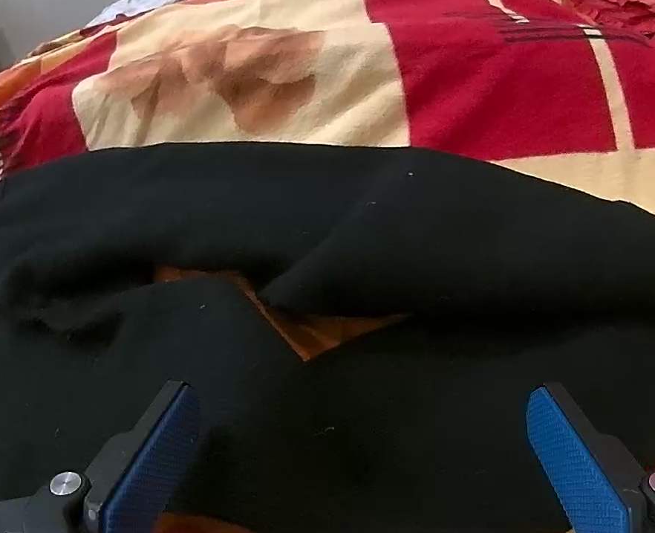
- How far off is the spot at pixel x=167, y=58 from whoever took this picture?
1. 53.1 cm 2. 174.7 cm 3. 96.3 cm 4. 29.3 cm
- 4
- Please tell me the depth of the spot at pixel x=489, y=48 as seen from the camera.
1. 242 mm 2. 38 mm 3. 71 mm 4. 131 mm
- 1
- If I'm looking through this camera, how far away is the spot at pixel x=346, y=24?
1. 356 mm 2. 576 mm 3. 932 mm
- 1
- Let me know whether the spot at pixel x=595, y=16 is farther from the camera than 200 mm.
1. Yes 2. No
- 1
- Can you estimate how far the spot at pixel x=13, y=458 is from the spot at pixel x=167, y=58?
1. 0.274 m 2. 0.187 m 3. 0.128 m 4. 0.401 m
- 1
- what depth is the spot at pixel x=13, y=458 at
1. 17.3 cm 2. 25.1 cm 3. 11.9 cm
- 1
